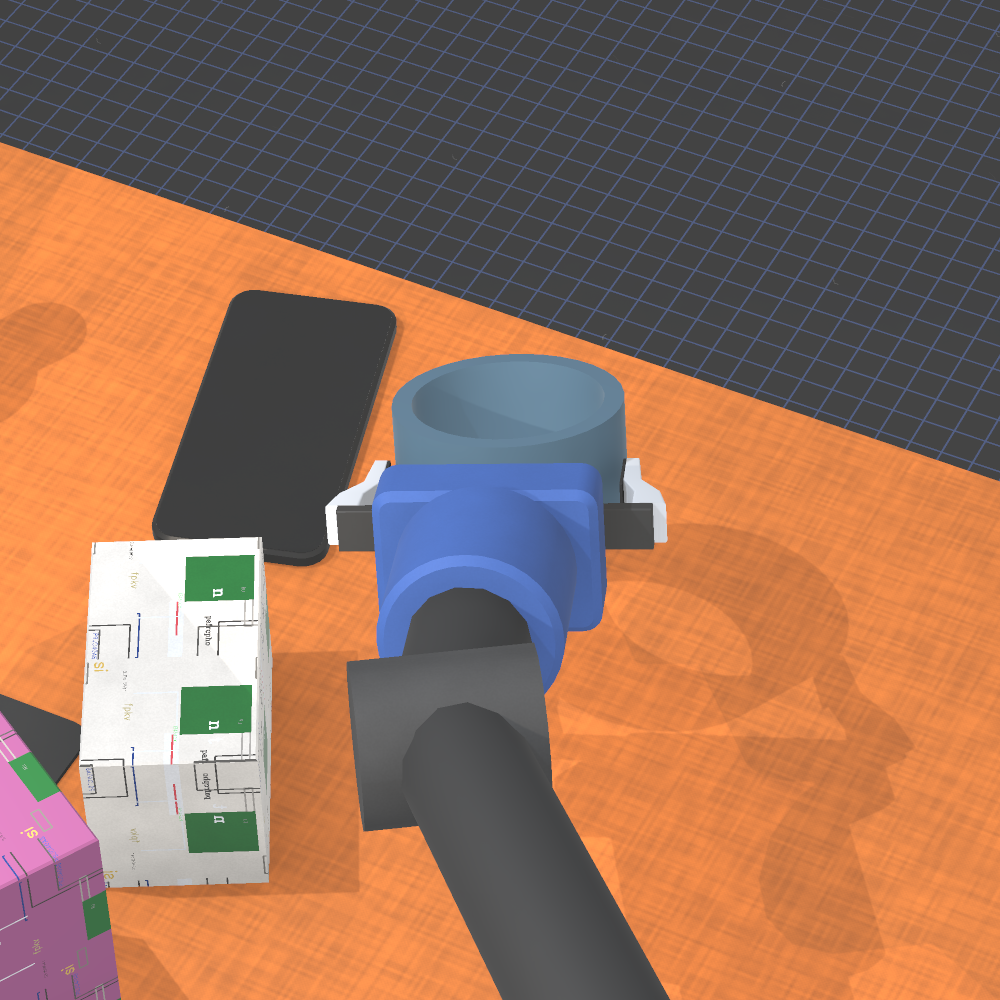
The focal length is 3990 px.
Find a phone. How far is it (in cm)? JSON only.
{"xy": [277, 423], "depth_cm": 173.7}
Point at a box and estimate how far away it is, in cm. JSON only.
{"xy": [178, 712], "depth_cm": 153.4}
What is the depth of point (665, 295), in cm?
315.6
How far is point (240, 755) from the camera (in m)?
1.518
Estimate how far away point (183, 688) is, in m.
1.542
